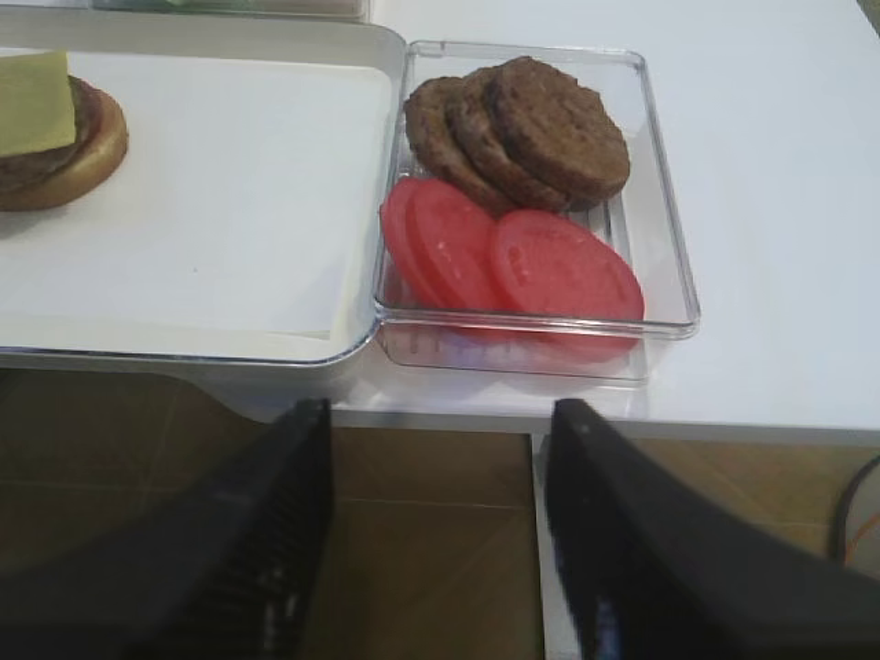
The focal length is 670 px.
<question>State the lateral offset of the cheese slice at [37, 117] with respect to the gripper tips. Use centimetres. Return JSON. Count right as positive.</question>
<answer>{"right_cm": -20.0}</answer>
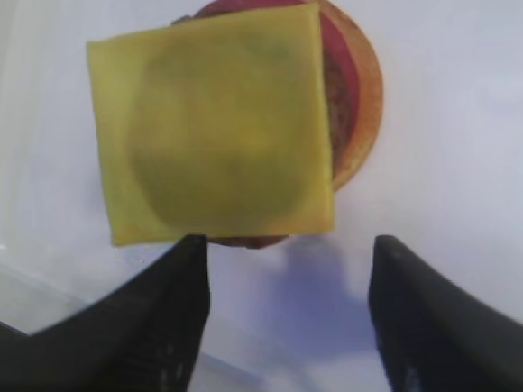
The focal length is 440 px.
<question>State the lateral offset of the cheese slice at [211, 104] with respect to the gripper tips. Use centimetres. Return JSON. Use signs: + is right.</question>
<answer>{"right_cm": -2.9}</answer>
